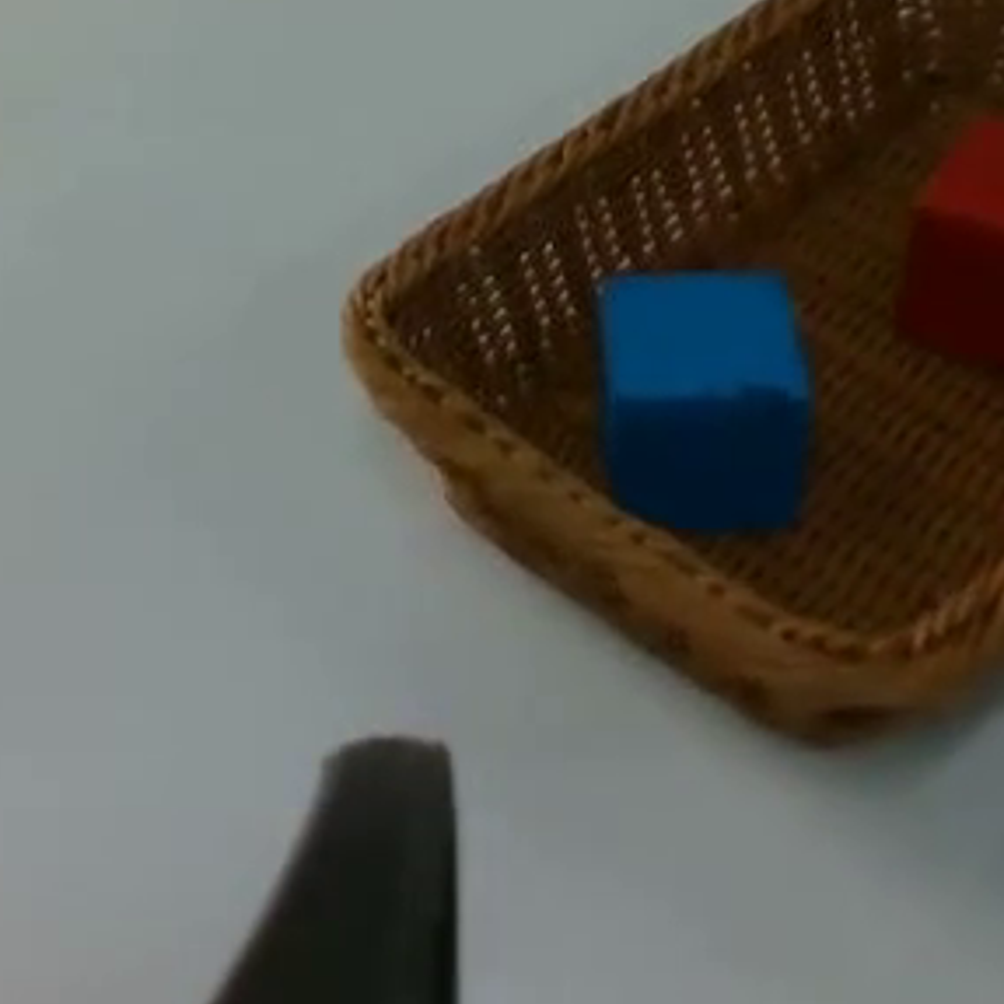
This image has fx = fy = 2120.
the blue cube at pixel <711, 407> span across	5.2 centimetres
the wicker basket at pixel <974, 495> distance to camera	58.2 centimetres
viewer distance to the blue cube at pixel <711, 407>	54.2 centimetres
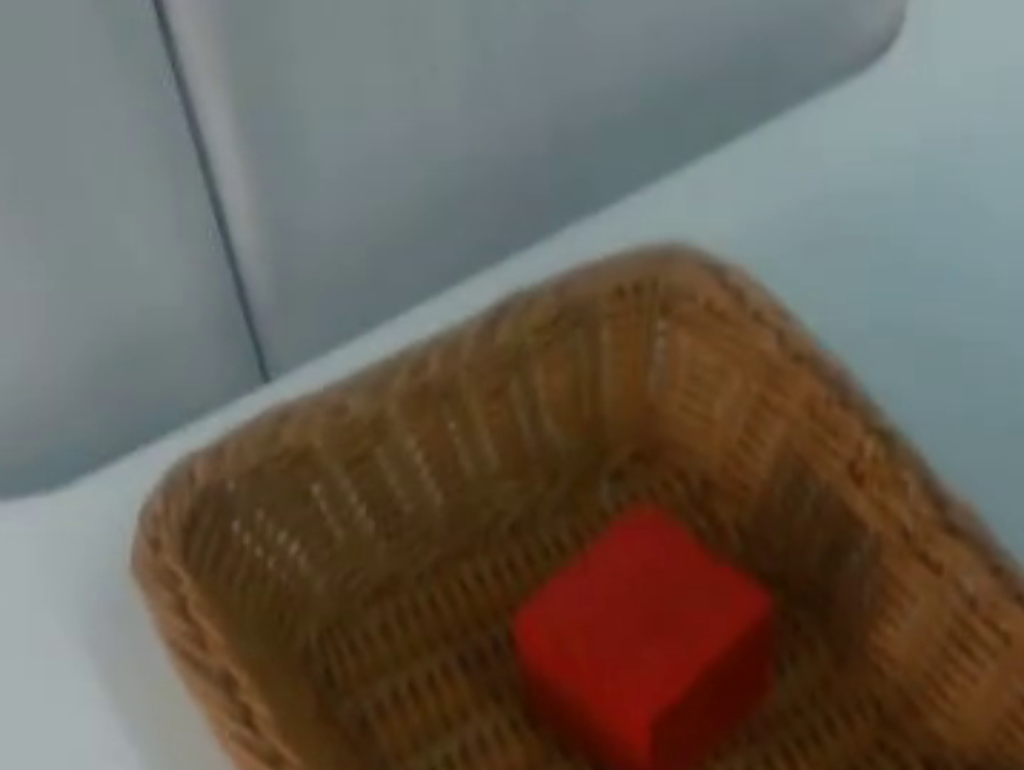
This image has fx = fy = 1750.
the red cube at pixel <647, 639> span across	6.5 centimetres
the red cube at pixel <647, 639> distance to camera	45.2 centimetres
viewer distance to the wicker basket at pixel <953, 762>	48.2 centimetres
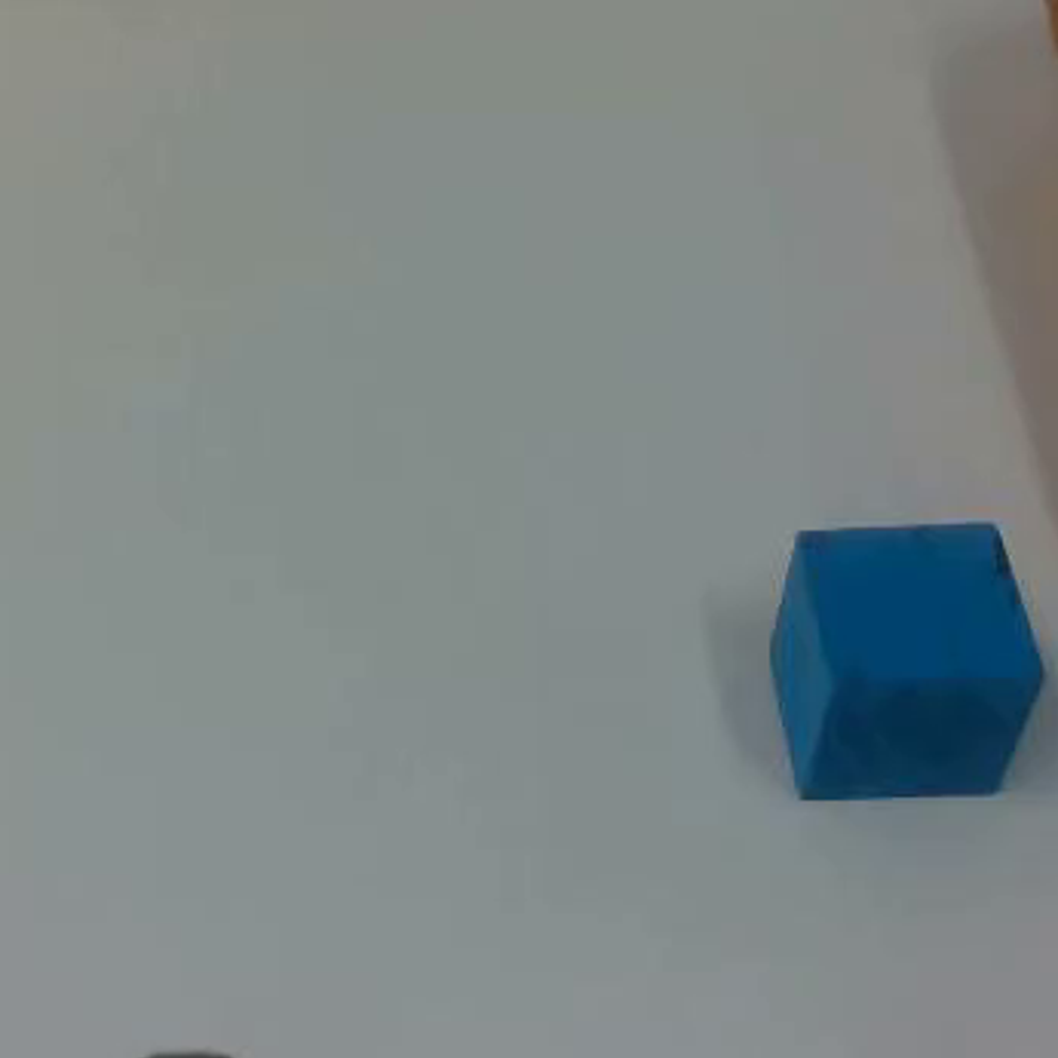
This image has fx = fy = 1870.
the blue cube at pixel <903, 651> distance to camera	44.6 centimetres
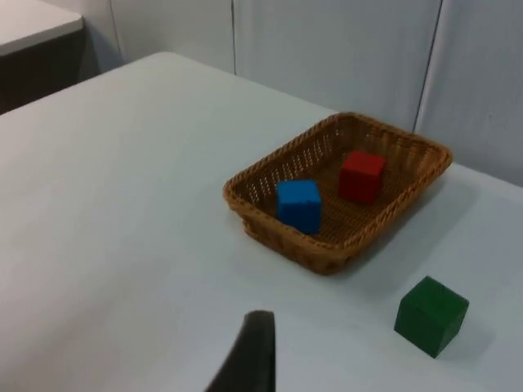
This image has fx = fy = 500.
the red cube at pixel <362, 171> distance to camera	65.6 centimetres
